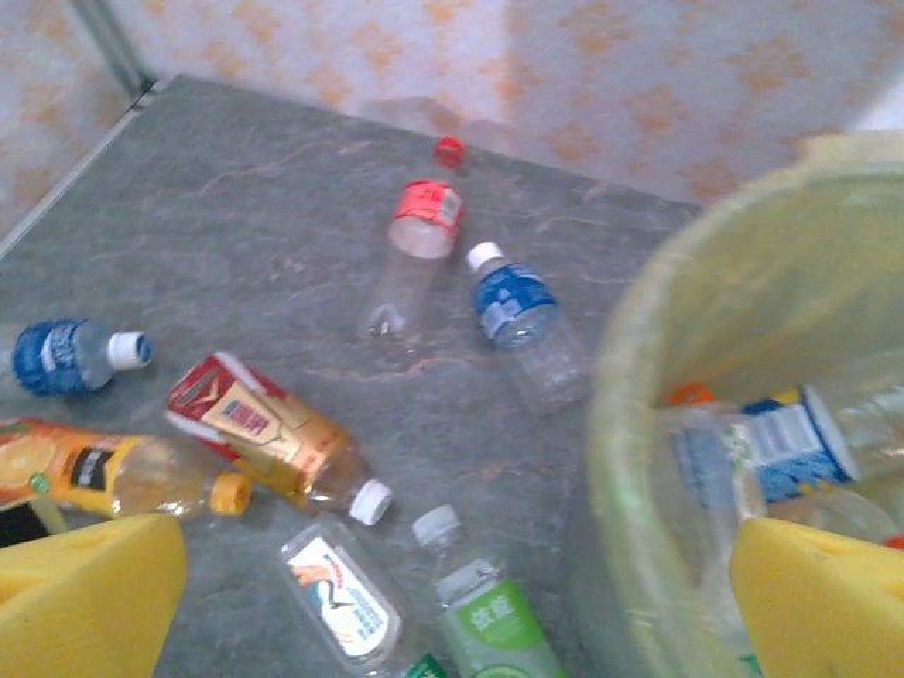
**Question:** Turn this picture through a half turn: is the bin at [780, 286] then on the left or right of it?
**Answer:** left

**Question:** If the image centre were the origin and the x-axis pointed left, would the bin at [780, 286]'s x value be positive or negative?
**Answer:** negative

